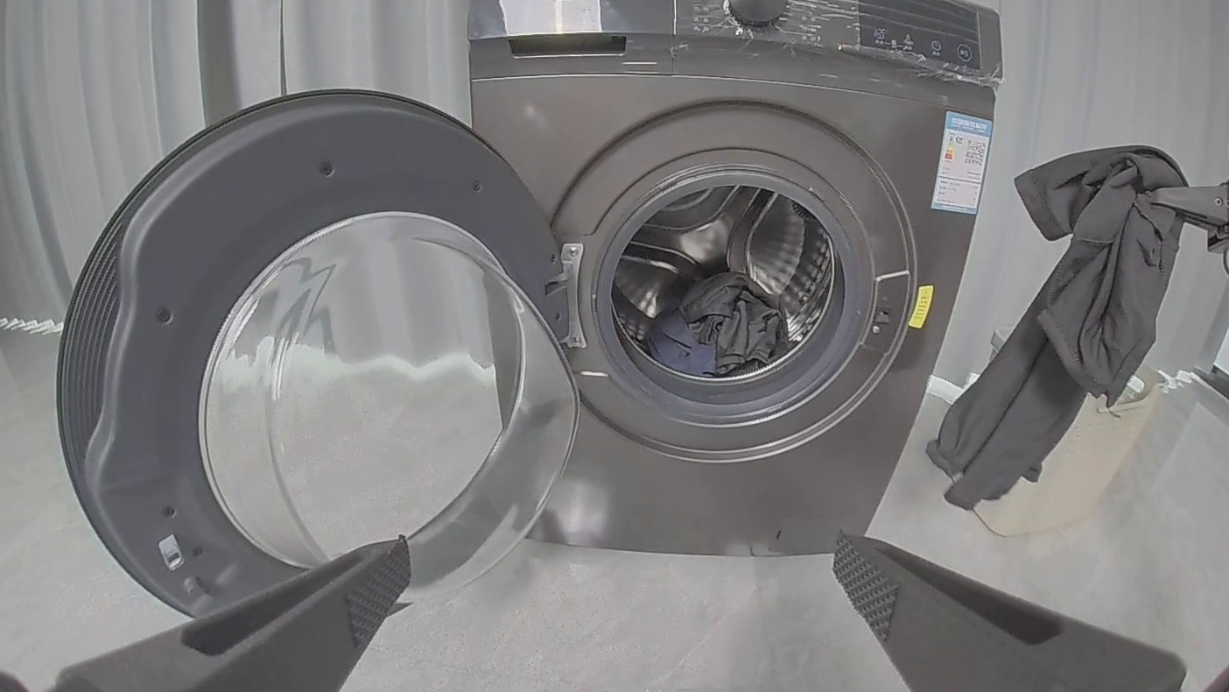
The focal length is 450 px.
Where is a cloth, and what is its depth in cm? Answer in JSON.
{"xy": [726, 314], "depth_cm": 69.6}
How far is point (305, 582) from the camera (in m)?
0.067
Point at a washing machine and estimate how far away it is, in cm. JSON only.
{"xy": [359, 318], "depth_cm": 29.4}
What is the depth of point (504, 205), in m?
0.388
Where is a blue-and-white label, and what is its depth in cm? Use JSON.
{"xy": [965, 141], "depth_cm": 40.9}
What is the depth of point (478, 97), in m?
0.448
